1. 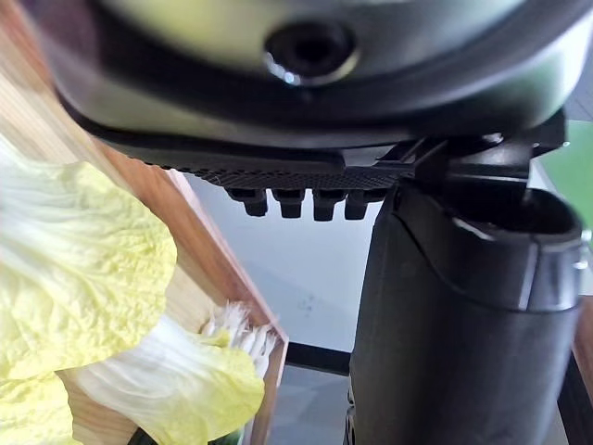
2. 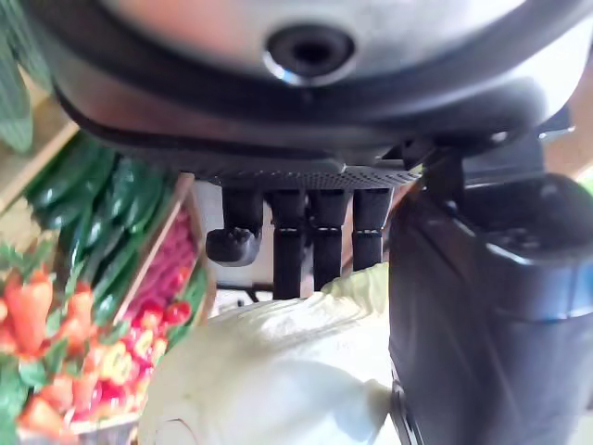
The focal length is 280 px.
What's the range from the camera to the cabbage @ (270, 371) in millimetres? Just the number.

78

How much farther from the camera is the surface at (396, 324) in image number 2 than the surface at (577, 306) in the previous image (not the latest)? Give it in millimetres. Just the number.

29

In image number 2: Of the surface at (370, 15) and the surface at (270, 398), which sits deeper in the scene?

surface at (270, 398)

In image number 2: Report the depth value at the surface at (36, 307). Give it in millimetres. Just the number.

352

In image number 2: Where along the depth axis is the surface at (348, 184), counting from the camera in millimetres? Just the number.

92

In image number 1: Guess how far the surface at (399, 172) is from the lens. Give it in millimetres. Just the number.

70

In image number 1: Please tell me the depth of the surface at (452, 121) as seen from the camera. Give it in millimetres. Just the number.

45

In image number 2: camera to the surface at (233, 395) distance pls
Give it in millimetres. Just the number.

76

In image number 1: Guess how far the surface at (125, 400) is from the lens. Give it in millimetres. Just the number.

205

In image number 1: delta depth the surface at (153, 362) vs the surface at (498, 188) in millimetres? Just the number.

166

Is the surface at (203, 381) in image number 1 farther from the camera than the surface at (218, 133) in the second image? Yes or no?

Yes

